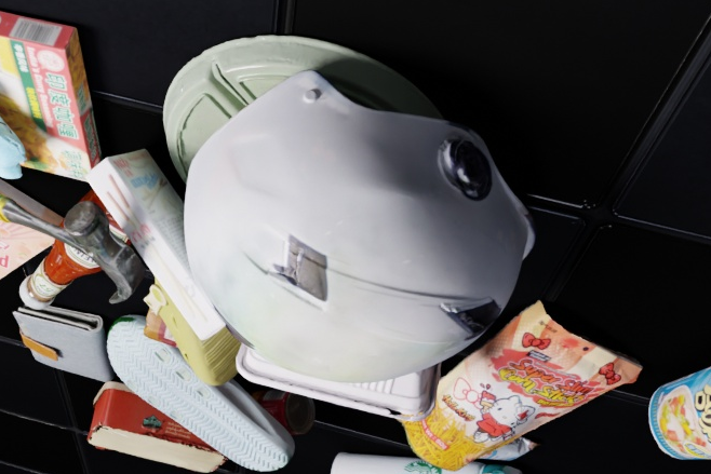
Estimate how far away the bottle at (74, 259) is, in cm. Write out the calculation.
Edges: (23, 304), (122, 230)
True span ≈ 11.2 cm
Apparent span = √((122 - 23)² + (304 - 230)²) = 124 px
Focal length ≈ 990 px
Distance = focal length × true span / apparent span = 990 × 11.2 / 124 = 89.4 cm
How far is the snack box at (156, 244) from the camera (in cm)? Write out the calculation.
Edges: (107, 157), (224, 327)
True span ≈ 16.4 cm
Apparent span = √((224 - 107)² + (327 - 157)²) = 206 px
Distance = focal length × true span / apparent span = 990 × 16.4 / 206 = 78.8 cm
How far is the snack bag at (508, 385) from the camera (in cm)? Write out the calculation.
Edges: (415, 453), (616, 353)
True span ≈ 21.1 cm
Apparent span = √((616 - 415)² + (453 - 353)²) = 225 px
Distance = focal length × true span / apparent span = 990 × 21.1 / 225 = 92.8 cm
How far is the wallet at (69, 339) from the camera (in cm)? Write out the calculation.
Edges: (13, 313), (114, 378)
True span ≈ 14.0 cm
Apparent span = √((114 - 13)² + (378 - 313)²) = 120 px
Distance = focal length × true span / apparent span = 990 × 14.0 / 120 = 115.5 cm
